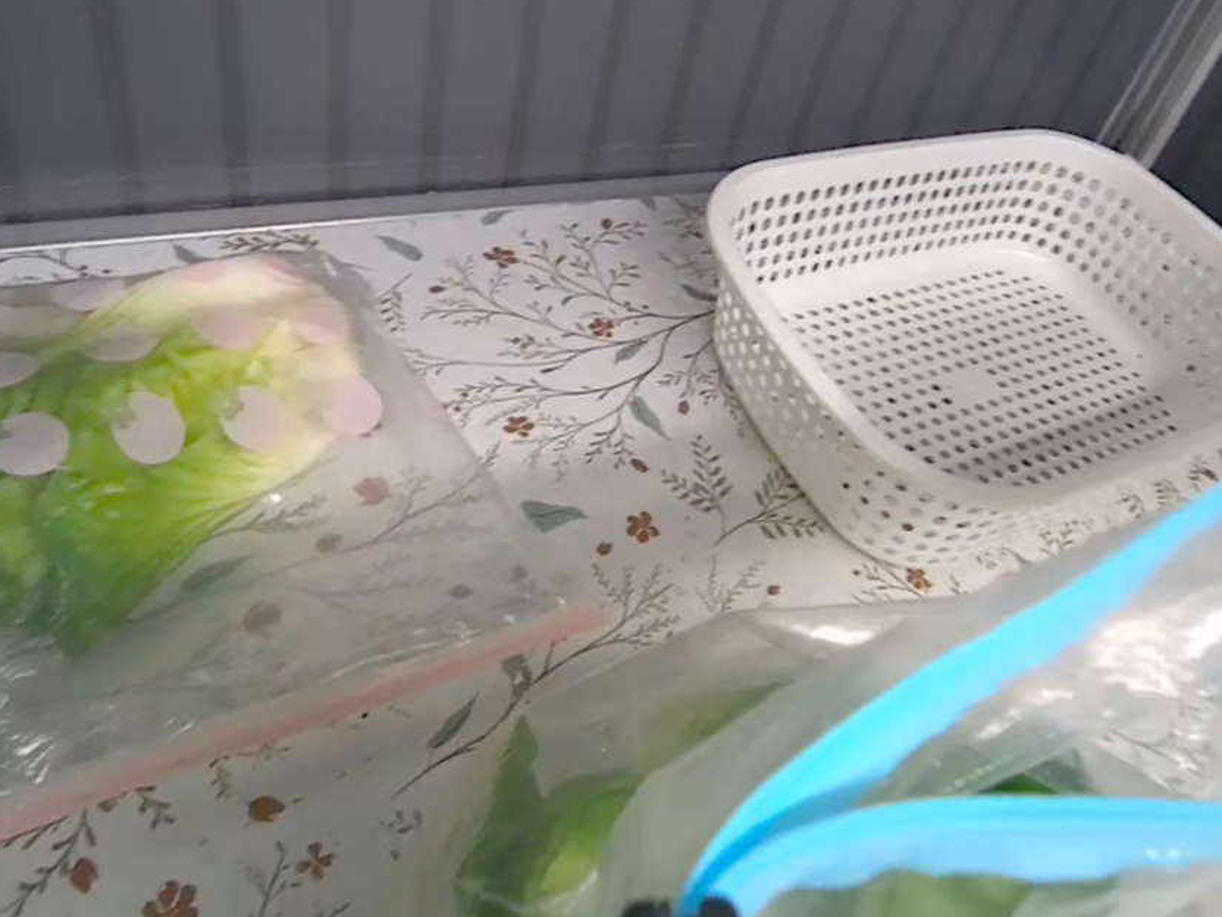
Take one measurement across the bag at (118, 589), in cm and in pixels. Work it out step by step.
True span: about 18.0 cm
Endpoints: (5, 289), (185, 766)
Span in the image = sqrt((185 - 5)^2 + (766 - 289)^2) = 510 px
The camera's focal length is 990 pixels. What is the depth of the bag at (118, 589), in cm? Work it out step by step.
Distance from the camera = focal length * true span / span in the image = 990 * 18.0 / 510 = 34.9 cm
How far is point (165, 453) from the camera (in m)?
0.35
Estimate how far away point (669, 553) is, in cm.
47.3
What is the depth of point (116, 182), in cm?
54.6
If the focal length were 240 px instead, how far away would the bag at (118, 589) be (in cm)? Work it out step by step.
Distance from the camera = focal length * true span / span in the image = 240 * 18.0 / 510 = 8.5 cm
